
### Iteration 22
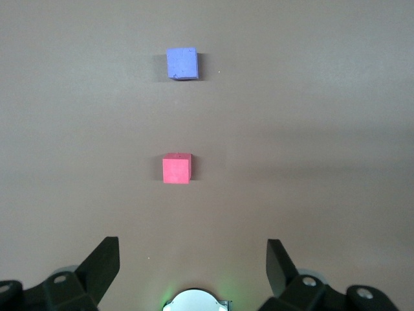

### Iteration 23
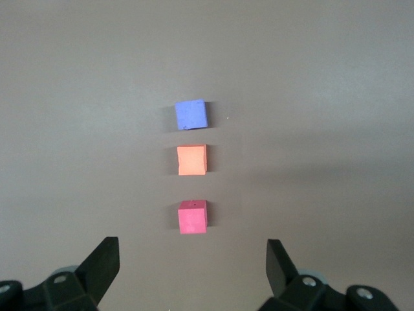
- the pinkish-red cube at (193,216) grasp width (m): 0.065
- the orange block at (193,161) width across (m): 0.064
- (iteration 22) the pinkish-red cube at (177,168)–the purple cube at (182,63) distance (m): 0.230
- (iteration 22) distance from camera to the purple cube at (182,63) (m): 0.524
